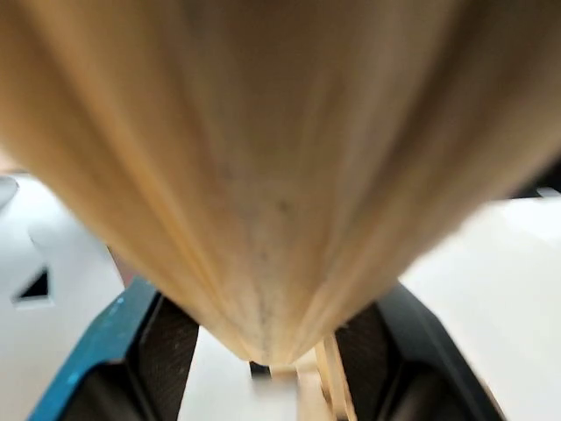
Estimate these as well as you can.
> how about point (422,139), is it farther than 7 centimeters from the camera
No.
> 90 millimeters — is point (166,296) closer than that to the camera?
Yes.
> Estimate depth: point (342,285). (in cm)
6.2 centimeters.
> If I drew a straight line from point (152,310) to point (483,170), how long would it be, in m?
0.077 meters.
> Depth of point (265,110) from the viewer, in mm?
50 millimeters.
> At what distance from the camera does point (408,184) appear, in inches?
2.2 inches.
